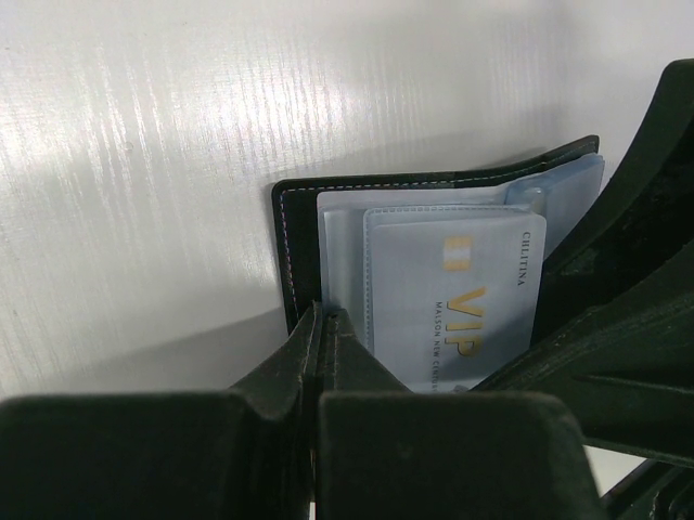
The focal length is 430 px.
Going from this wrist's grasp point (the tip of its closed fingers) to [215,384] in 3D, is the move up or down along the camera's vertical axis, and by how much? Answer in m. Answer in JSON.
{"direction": "down", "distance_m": 0.020}

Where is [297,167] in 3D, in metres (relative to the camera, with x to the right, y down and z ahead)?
(-0.017, -0.033, 0.142)

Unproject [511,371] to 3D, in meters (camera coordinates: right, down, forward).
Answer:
(0.047, 0.031, 0.123)

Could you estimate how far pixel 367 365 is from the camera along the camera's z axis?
9.2 centimetres

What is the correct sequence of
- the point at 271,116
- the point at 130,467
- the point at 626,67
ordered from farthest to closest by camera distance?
the point at 626,67
the point at 271,116
the point at 130,467

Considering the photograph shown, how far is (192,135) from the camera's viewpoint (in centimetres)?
12.5

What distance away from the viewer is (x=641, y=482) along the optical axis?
31.2 cm

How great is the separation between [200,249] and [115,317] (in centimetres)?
3.1

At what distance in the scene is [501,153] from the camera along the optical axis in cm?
18.8

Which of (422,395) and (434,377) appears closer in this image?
(422,395)

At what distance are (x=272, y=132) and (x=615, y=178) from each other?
4.41 inches

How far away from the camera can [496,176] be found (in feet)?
0.483

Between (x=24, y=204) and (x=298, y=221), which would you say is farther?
(x=298, y=221)

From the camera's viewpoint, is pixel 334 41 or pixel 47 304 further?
pixel 334 41

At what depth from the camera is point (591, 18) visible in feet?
0.672

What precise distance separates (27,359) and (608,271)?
17.4cm

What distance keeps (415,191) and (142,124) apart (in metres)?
0.085

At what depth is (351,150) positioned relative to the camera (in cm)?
15.1

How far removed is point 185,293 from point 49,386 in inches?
1.72

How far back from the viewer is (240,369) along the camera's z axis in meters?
0.143

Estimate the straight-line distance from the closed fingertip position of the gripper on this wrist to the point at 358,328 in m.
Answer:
0.011

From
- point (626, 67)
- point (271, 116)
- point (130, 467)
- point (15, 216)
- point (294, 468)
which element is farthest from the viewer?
point (626, 67)

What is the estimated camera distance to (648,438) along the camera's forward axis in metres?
0.121

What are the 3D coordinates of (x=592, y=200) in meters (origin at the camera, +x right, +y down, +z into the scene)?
(0.093, -0.025, 0.161)

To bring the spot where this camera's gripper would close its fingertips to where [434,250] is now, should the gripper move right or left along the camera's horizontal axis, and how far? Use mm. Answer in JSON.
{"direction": "right", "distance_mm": 32}

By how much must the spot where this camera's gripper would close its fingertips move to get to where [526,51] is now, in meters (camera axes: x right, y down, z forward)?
(0.085, -0.114, 0.037)

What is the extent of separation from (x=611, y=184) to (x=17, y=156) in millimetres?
172
